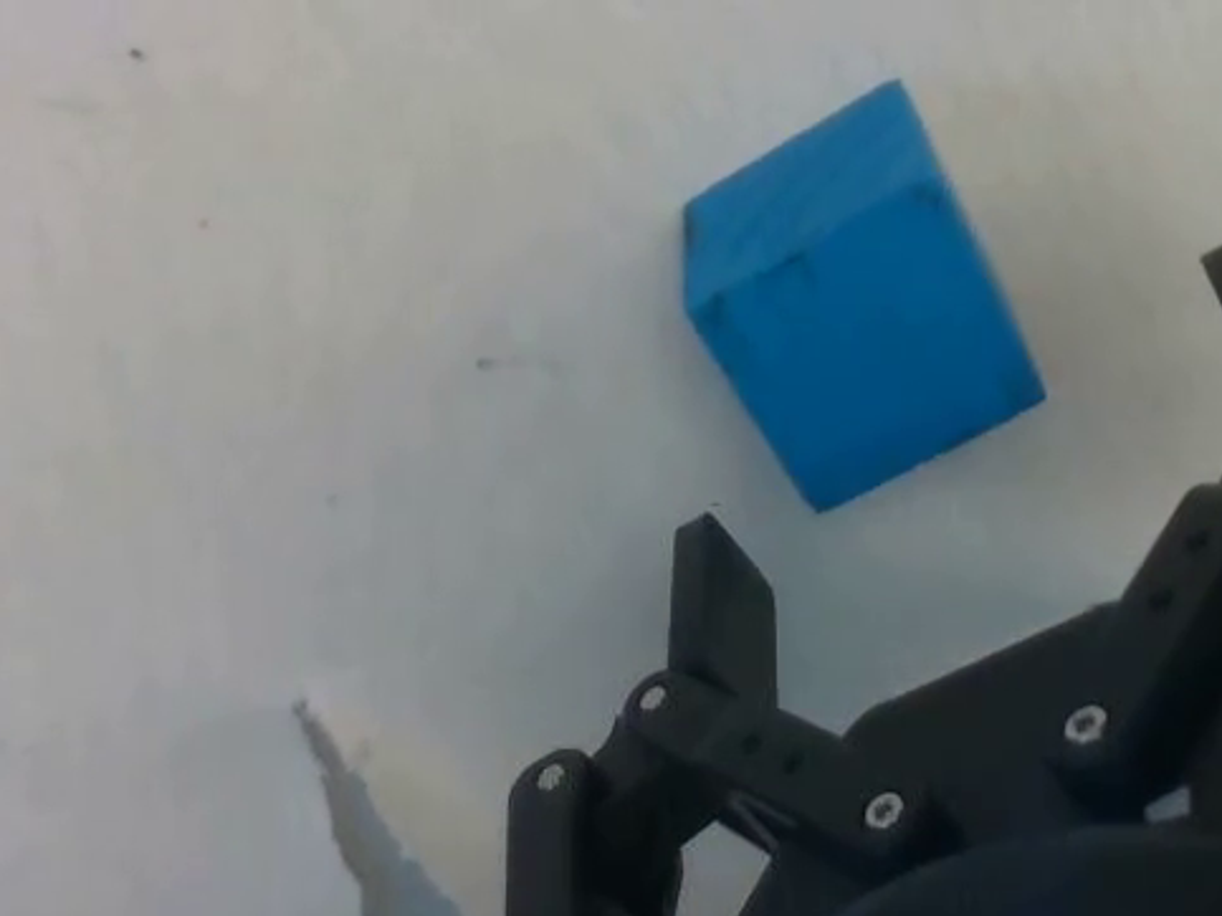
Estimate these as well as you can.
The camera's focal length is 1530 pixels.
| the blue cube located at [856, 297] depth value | 26.5 cm |
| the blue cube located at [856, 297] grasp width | 4.9 cm |
